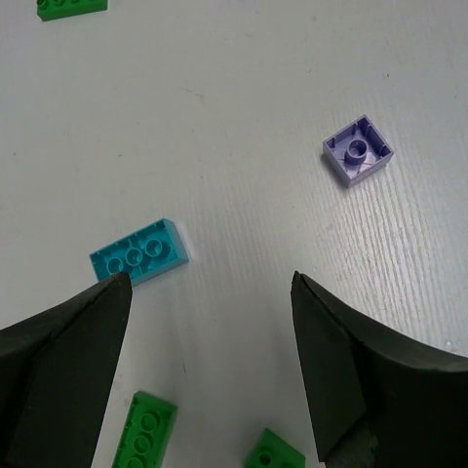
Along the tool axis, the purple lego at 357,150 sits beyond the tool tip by 126mm.
